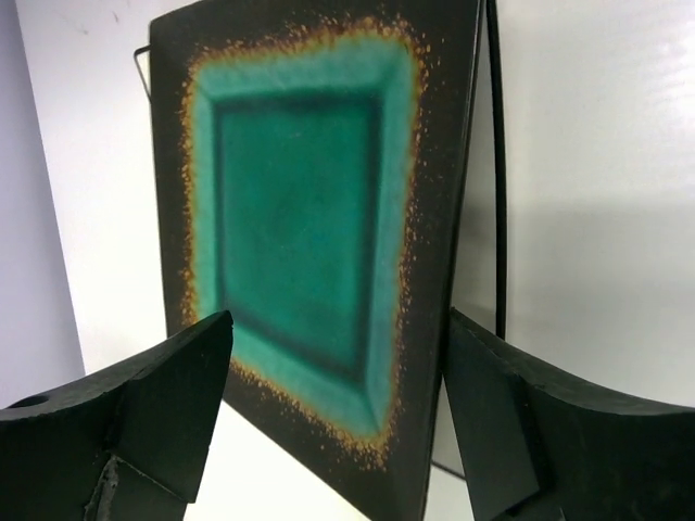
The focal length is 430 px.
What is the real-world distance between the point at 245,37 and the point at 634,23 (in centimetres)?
15.7

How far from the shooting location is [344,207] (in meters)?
0.177

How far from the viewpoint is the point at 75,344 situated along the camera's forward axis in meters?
0.483

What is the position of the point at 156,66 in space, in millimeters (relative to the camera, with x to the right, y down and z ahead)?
(-116, -119, 256)

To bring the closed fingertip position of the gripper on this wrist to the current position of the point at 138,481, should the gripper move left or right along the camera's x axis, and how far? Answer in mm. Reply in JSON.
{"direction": "left", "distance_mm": 37}

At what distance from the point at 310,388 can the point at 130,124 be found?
0.812 ft

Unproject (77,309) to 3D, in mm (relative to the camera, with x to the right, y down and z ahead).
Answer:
(-276, 47, 431)

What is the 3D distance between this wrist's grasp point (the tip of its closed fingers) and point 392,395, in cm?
4.7

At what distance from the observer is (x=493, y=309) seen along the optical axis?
0.556 ft

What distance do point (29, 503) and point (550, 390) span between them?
0.276ft

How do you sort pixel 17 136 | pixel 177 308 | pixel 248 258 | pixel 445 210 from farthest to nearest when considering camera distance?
pixel 17 136 > pixel 177 308 > pixel 248 258 > pixel 445 210

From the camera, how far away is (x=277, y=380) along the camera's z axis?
22.6cm

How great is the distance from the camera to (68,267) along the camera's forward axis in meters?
0.430

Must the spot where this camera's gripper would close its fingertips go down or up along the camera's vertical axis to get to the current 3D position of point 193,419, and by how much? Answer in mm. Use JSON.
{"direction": "down", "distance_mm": 22}

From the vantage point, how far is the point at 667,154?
0.134m

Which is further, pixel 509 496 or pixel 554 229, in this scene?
pixel 554 229

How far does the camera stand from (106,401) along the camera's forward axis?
7.6cm

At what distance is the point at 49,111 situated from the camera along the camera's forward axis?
0.409m

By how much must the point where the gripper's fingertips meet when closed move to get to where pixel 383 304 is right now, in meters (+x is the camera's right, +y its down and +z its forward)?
(0.019, -0.003, 0.020)

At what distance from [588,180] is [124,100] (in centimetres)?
32.3

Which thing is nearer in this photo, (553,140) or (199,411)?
(199,411)

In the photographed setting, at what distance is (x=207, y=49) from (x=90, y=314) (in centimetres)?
30.7

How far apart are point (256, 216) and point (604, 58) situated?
0.158 meters

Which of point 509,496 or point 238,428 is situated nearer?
point 509,496

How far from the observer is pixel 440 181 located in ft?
0.474

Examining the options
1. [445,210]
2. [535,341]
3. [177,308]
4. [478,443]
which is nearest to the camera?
[478,443]

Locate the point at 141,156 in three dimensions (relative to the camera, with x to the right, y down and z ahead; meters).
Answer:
(-0.154, -0.079, 0.317)
